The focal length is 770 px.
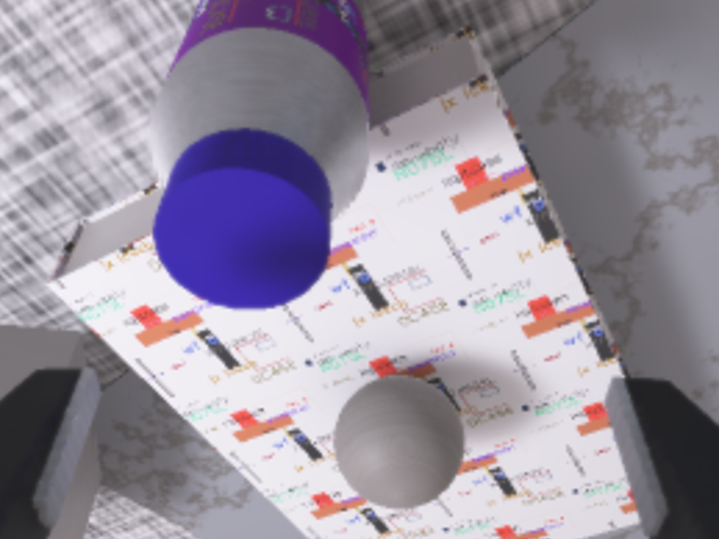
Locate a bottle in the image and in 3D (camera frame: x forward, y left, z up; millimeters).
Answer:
(262,126), at (134, 17, 24)

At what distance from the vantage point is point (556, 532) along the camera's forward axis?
300 millimetres

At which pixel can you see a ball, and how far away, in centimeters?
[398,443], 21.5 centimeters

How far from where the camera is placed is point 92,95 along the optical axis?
0.221 metres

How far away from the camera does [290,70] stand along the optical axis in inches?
5.53

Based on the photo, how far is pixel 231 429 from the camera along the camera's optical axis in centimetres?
26.1

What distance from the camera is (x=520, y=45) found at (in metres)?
0.212

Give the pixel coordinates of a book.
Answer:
(395, 304)

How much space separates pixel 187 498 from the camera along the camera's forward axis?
0.339 metres

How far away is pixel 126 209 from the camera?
0.238m
